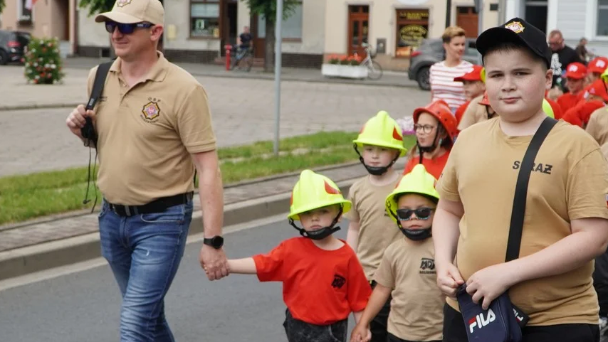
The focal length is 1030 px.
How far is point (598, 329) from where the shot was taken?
3.27 meters

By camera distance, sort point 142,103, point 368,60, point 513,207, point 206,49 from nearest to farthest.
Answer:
1. point 513,207
2. point 142,103
3. point 368,60
4. point 206,49

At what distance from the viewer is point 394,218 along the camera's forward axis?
16.0 feet

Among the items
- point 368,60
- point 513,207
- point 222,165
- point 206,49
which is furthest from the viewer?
point 206,49

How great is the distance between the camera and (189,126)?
177 inches

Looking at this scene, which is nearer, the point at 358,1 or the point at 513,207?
the point at 513,207

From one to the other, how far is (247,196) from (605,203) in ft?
26.9

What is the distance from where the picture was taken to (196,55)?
50003mm

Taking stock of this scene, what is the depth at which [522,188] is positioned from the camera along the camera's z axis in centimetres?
307

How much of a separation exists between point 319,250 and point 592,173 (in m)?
1.77

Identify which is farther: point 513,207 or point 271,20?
point 271,20

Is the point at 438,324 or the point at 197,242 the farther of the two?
the point at 197,242

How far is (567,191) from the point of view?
309 cm

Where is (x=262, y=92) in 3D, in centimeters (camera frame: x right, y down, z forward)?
(-119, -225, 2937)

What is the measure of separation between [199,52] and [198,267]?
42.2 m

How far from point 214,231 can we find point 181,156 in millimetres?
383

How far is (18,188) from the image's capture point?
10724 mm

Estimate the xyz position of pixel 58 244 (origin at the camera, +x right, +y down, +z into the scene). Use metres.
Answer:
(-2.00, 0.61, 8.39)

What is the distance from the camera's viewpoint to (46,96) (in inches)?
945

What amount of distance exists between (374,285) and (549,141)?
2.26 metres

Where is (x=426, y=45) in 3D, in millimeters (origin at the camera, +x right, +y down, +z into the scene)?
(4029, -4114, 33968)

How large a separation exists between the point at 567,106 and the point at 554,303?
7.71 m

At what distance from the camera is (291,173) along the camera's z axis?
12.9 m
